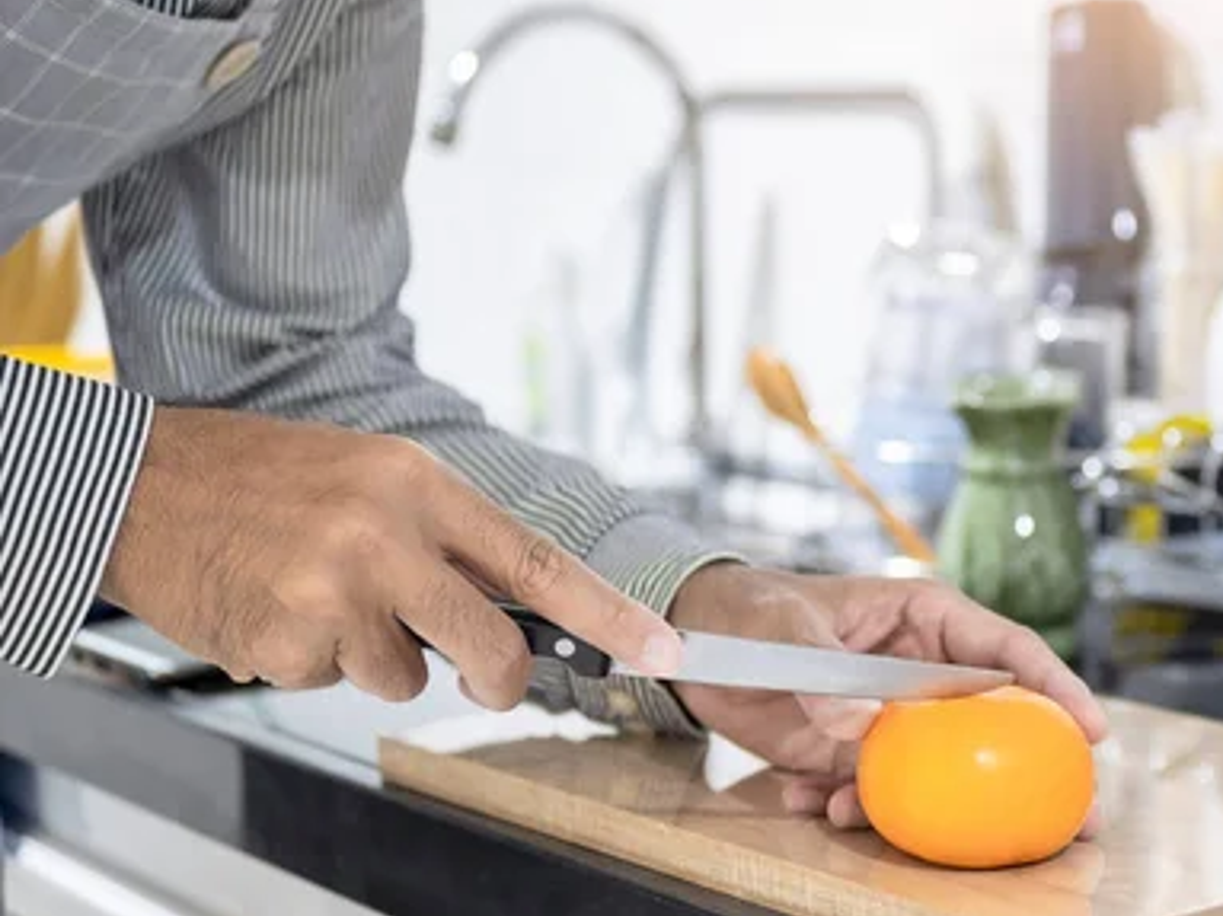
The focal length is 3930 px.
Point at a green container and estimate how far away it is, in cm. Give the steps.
Pixel: (1017, 505)
Opposite edges: (1007, 378), (1058, 652)
Apparent size = √((1058 - 1007)² + (652 - 378)²) = 279 px
Real size ≈ 12.4 cm
Distance = focal length · real size / apparent size = 3930 · 12.4 / 279 = 174.7 cm
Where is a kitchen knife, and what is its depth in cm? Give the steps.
Pixel: (767, 662)
Opposite edges: (525, 636), (1010, 681)
Apparent size = √((1010 - 525)² + (681 - 636)²) = 487 px
Real size ≈ 17.1 cm
Distance = focal length · real size / apparent size = 3930 · 17.1 / 487 = 138.0 cm
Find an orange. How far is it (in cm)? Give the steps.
Pixel: (978, 780)
Opposite edges: (860, 777), (1096, 780)
Apparent size = √((1096 - 860)² + (780 - 777)²) = 236 px
Real size ≈ 8.2 cm
Distance = focal length · real size / apparent size = 3930 · 8.2 / 236 = 136.6 cm
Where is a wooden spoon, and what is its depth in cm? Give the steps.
Pixel: (803, 422)
Opposite edges: (748, 355), (930, 563)
Apparent size = √((930 - 748)² + (563 - 355)²) = 276 px
Real size ≈ 12.8 cm
Distance = focal length · real size / apparent size = 3930 · 12.8 / 276 = 182.3 cm
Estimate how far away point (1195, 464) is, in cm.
182.8
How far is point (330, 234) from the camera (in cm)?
165.3
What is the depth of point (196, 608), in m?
1.370
